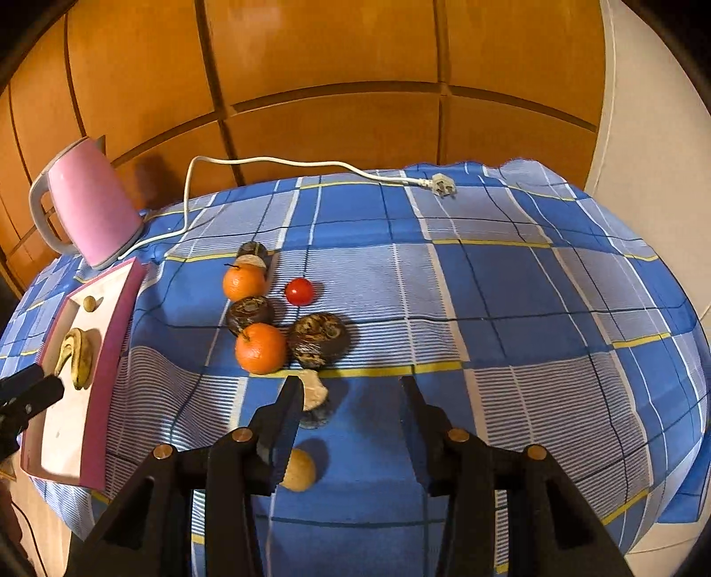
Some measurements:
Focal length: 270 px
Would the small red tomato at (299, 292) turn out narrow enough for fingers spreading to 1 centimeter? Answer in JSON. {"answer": false}
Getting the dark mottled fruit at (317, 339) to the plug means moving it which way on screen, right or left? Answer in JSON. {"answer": "right"}
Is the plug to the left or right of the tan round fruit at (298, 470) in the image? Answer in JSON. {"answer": "right"}
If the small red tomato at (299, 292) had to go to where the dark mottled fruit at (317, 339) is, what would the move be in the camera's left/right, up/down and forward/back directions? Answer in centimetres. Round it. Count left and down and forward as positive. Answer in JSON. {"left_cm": -2, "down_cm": 4, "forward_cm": -4}
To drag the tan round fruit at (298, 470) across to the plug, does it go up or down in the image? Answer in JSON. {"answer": "up"}
